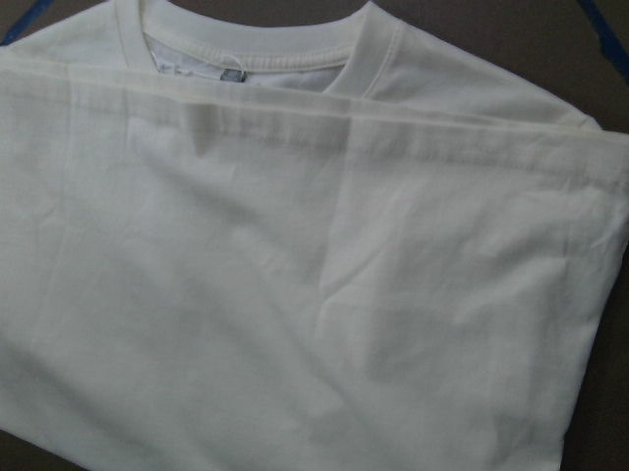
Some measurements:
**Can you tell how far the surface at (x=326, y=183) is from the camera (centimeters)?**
23.7 cm.

